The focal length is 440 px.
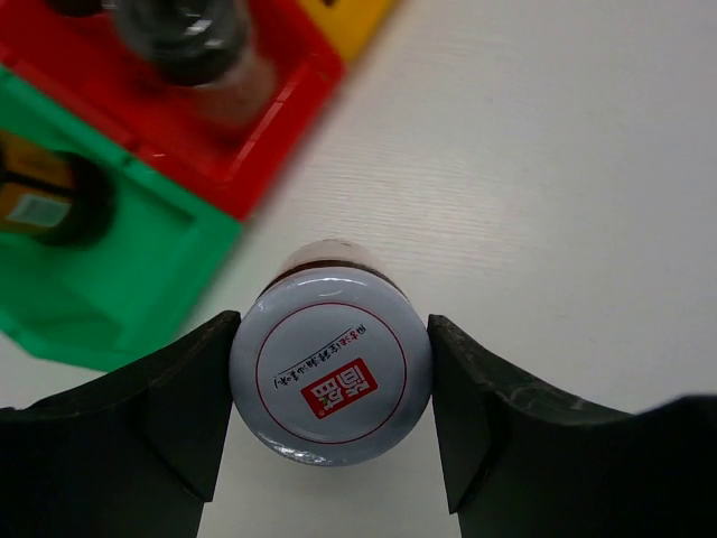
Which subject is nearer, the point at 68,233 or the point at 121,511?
the point at 121,511

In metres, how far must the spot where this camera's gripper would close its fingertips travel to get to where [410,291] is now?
0.155

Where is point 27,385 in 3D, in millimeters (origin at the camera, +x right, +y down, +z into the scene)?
(-235, 81, 317)

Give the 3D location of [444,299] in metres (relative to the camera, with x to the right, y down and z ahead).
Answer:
(0.063, 0.018, 0.295)

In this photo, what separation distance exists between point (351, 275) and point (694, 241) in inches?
10.94

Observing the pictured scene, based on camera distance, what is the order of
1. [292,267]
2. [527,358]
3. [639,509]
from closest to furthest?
[639,509] → [292,267] → [527,358]

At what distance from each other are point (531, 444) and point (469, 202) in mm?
252

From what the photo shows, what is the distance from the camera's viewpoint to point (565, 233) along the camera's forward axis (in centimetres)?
29.1

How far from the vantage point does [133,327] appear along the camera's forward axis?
267 millimetres

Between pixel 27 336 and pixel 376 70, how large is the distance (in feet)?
0.897

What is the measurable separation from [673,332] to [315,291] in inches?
10.86

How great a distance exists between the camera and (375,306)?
12.1 cm

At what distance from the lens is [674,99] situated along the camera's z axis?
0.288 metres

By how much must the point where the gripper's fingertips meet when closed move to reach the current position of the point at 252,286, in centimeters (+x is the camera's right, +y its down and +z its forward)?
(-6.2, -0.8, 15.6)

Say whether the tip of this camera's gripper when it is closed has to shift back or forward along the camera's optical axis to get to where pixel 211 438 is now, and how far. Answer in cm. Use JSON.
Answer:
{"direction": "back", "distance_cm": 3.4}

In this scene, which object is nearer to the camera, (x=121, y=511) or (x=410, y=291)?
(x=121, y=511)

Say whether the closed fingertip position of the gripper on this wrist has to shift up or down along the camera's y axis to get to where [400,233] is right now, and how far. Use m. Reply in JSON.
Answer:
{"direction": "up", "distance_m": 0.044}

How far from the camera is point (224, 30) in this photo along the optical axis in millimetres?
214

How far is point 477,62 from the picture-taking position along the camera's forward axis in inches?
11.79

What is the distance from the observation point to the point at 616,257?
287 millimetres

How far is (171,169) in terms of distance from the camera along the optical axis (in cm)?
24.6

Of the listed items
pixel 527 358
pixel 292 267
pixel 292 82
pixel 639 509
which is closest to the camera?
pixel 639 509

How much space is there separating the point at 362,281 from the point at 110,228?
0.265 metres

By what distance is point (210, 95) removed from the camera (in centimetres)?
24.1

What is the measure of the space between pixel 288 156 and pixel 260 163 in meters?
0.036

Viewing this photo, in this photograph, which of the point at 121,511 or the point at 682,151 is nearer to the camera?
the point at 121,511

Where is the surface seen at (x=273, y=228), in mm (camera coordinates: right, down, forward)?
(-53, -31, 306)
